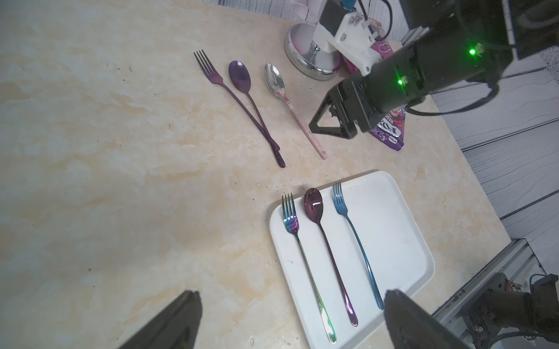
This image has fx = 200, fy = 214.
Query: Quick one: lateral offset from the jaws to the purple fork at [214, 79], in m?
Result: Left 0.118 metres.
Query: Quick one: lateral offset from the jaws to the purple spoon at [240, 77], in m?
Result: Left 0.075 metres.
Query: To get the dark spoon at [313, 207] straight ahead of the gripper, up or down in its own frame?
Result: Down.
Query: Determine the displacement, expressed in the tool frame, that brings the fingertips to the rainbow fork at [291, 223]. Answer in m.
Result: Right 0.013 metres, down 0.103 metres, forward 0.177 metres.
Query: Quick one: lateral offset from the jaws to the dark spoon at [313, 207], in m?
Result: Right 0.049 metres.
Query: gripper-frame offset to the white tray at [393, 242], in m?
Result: Right 0.211 metres, down 0.179 metres, forward 0.220 metres.
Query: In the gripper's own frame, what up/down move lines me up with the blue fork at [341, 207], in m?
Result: Down 0.109 metres.
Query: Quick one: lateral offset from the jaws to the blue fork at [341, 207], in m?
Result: Right 0.103 metres.
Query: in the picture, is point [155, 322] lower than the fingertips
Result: Yes.
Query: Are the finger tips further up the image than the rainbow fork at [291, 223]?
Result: No.
